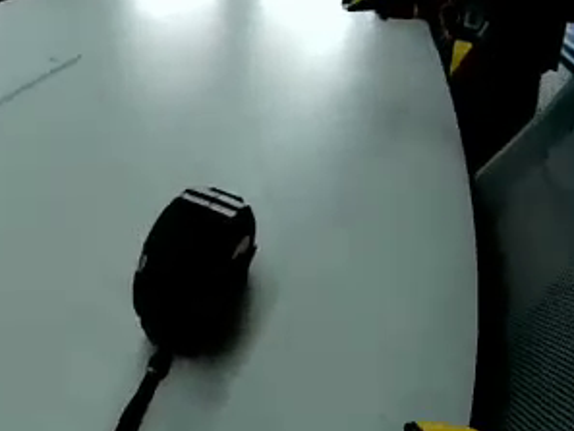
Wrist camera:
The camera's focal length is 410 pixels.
the point at (530, 314) observed depth: 0.291m
range to the point at (140, 372): 0.215m
farther of the point at (190, 404) and the point at (155, 196): the point at (155, 196)
